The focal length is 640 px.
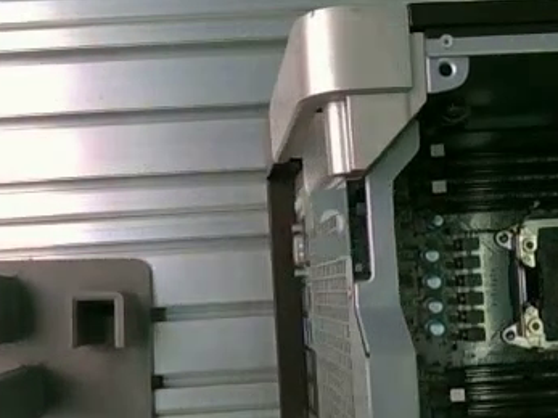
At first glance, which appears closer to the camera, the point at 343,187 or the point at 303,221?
the point at 343,187

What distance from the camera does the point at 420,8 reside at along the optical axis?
227 millimetres

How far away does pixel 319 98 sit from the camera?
229mm

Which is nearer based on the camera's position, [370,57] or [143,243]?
[370,57]

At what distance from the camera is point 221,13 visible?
39.8 centimetres

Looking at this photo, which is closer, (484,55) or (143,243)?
(484,55)

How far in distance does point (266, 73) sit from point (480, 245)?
16.2cm

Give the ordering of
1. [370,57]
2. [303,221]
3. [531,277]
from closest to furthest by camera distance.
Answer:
[370,57]
[303,221]
[531,277]

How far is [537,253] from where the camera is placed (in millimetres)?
375

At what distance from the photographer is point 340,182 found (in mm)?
236

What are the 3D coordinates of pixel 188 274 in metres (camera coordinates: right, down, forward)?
(-0.054, 0.039, 0.376)

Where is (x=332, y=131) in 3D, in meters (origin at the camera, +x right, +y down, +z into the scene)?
(0.018, -0.027, 0.229)

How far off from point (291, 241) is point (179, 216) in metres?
0.07

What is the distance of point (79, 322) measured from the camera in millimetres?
329

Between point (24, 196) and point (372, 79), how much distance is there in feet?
0.79

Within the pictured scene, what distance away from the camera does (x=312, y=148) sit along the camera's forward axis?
1.007ft

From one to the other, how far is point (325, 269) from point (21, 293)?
18.9 centimetres

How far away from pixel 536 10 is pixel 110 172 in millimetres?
244

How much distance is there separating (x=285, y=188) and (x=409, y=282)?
88 millimetres

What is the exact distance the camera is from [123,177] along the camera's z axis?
0.38 meters

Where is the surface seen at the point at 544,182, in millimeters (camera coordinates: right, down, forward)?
(153, -14, 382)

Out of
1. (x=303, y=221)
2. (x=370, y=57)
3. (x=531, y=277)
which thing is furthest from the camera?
(x=531, y=277)

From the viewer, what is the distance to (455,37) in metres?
0.23
